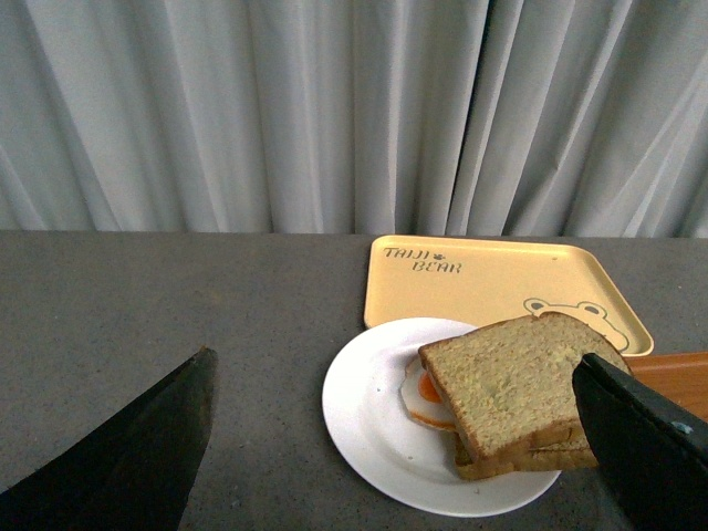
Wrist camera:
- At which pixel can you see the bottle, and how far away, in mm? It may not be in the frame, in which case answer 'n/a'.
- n/a
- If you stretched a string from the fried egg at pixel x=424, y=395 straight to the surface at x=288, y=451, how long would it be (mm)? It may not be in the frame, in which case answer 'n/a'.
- 123 millimeters
